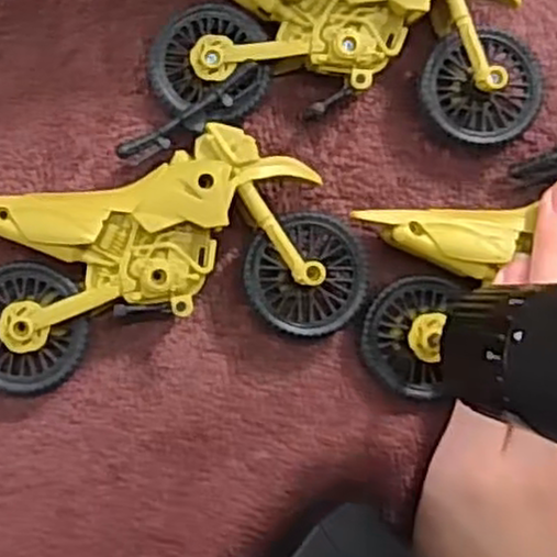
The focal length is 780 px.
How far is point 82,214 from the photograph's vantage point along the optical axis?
0.22m

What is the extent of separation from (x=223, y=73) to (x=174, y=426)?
0.11 m

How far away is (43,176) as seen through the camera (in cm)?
23.6

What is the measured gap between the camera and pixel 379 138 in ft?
0.85

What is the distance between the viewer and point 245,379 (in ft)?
0.81

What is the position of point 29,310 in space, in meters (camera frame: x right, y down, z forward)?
(-0.071, 0.009, 0.218)

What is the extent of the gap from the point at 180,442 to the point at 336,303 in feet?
0.21

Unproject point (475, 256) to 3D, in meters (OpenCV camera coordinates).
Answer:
(0.057, -0.007, 0.243)

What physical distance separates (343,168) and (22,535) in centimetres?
14.8

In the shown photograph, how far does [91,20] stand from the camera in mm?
239

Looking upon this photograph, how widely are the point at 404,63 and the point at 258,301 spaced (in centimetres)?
9.5

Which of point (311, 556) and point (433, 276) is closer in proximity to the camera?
point (311, 556)

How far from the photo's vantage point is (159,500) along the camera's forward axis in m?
0.24

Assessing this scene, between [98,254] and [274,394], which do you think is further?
[274,394]

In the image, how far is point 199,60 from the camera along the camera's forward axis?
0.23 meters

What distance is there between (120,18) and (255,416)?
0.433ft

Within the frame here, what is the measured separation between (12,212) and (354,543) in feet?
0.43

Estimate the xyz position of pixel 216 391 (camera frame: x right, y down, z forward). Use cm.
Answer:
(-1.9, 3.4, 24.5)

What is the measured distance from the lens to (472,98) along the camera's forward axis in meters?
0.26

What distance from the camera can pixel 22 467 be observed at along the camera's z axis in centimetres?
23.1

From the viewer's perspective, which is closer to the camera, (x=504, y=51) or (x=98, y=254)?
(x=98, y=254)
